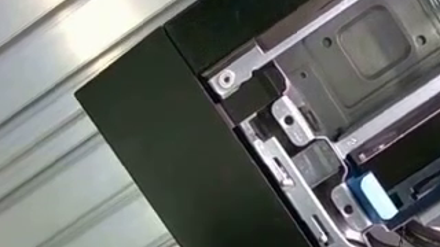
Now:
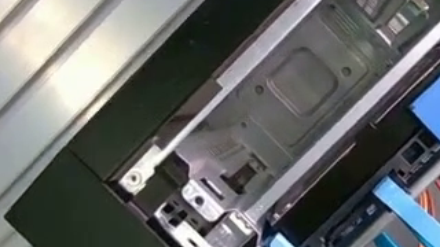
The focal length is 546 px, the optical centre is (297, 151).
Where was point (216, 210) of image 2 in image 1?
[305, 135]
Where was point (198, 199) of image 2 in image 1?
[288, 119]
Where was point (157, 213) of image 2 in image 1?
[243, 123]
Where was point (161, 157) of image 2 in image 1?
[259, 63]
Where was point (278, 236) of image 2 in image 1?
[368, 176]
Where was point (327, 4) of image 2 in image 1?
out of view
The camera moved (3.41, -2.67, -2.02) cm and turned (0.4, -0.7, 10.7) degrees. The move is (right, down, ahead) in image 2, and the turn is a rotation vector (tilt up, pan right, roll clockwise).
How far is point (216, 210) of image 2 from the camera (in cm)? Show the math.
In image 1: (305, 135)
Lens distortion: small
Without the rotation = (305, 135) rotated by (-0.4, 0.7, -10.7) degrees = (309, 137)
Disparity in x = 309 - 216 = 93 px
Pixels from centre = 309 - 297 = 12 px
Depth = (focal length * move right - pixels from centre * move ahead) / disparity = (546 * 3.41 - 12 * (-2.02)) / 93 = (1861.86 - (-24.24)) / 93 = 1886.1 / 93 = 20.3 cm
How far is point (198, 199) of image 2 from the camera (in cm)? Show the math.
In image 1: (288, 119)
Lens distortion: small
Without the rotation = (288, 119) rotated by (-0.4, 0.7, -10.7) degrees = (289, 124)
Disparity in x = 289 - 198 = 91 px
Pixels from centre = 289 - 297 = -8 px
Depth = (focal length * move right - pixels from centre * move ahead) / disparity = (546 * 3.41 - (-8) * (-2.02)) / 91 = (1861.86 - 16.16) / 91 = 1845.7 / 91 = 20.3 cm
